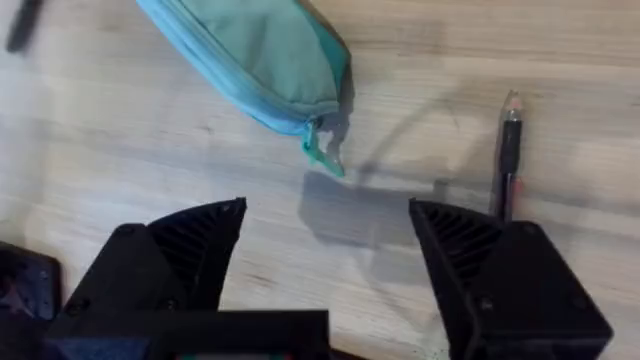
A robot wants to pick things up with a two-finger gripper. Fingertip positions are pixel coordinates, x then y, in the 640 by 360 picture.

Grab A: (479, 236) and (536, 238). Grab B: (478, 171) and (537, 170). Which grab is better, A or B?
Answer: B

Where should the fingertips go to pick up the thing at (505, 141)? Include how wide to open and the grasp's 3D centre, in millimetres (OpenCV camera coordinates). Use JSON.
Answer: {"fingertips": [[479, 159], [536, 161]], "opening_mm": 35, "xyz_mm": [123, -9, 246]}

